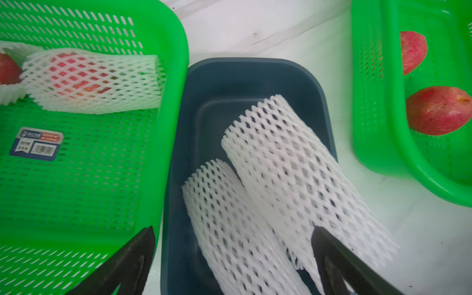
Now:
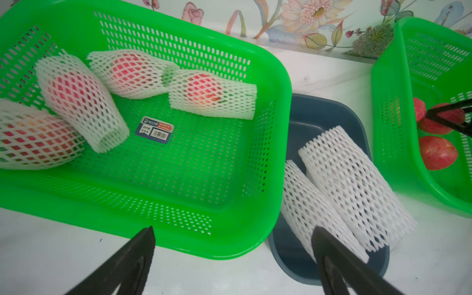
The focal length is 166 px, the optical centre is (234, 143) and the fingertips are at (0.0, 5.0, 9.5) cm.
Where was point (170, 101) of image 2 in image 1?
[37, 102]
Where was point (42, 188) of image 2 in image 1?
out of view
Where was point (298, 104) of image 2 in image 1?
[227, 73]
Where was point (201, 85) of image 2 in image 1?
[60, 71]
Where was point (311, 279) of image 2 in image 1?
out of view
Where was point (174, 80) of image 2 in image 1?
[25, 70]
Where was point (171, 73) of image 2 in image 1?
[22, 61]
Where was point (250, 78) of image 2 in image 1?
[148, 47]
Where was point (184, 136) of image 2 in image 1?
[79, 146]
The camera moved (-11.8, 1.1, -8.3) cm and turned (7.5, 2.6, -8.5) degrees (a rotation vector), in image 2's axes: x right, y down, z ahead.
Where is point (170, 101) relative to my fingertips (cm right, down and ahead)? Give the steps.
In image 1: (37, 102)
Lens distortion: small
Corrected for the turn = (37, 102) rotated by (-7.5, -2.6, 8.5) degrees = (32, 93)
Shift in x = 32 - 170 = -138 px
Pixels from centre = 32 - 234 = -202 px
Depth = (focal length × move right - pixels from centre × move ahead) / shift = (166 × (-11.8) - (-202) × (-8.3)) / (-138) = (-1958.8 - 1676.6) / (-138) = -3635.4 / (-138) = 26.3 cm
Right of the camera ≈ -10.1 cm
Down from the camera ≈ -6.3 cm
From the fingertips = (right, down, depth) - fingertips = (-10.1, -6.3, 26.3) - (0.0, 5.0, 9.5) = (-10.1, -11.3, 16.8) cm
Between the fingers? no
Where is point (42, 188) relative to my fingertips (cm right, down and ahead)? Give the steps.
In image 1: out of view, so can't triangulate
Depth by eye ≈ 16.7 cm
Right of the camera ≈ -19.4 cm
Down from the camera ≈ 4.3 cm
From the fingertips = (right, down, depth) - fingertips = (-19.4, 4.3, 16.7) - (0.0, 5.0, 9.5) = (-19.4, -0.7, 7.2) cm
Between the fingers? no
